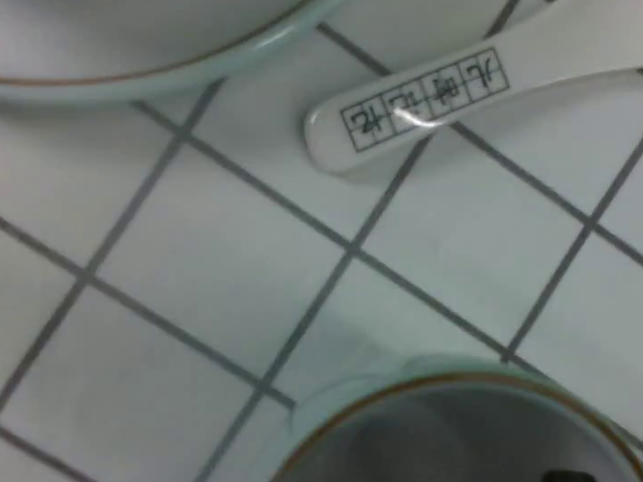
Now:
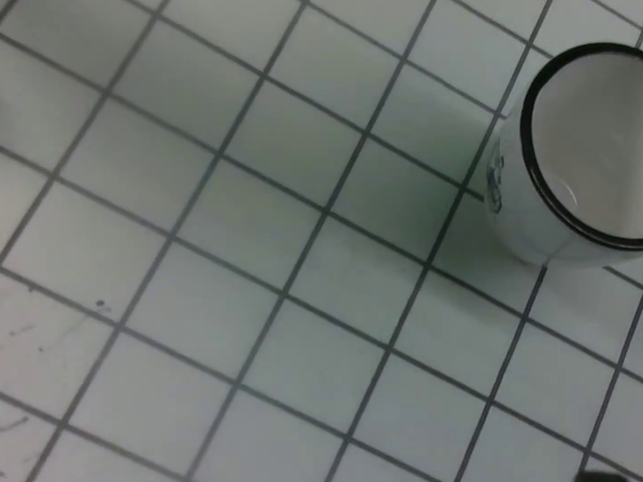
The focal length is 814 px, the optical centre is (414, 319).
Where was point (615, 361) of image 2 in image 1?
out of view
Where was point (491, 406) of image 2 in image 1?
out of view
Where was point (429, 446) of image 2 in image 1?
out of view
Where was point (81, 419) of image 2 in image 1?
out of view
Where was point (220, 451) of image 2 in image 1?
out of view
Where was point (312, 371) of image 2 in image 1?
out of view
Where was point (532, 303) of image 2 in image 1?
out of view
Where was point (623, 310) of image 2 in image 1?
out of view
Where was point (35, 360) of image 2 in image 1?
out of view
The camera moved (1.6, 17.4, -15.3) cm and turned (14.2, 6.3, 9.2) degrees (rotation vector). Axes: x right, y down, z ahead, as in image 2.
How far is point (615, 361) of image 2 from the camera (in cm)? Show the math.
Same point in image 1: out of view, so can't triangulate
Depth by eye: about 35.7 cm
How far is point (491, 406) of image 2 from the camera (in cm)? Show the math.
Same point in image 1: out of view, so can't triangulate
Depth by eye: about 33.6 cm
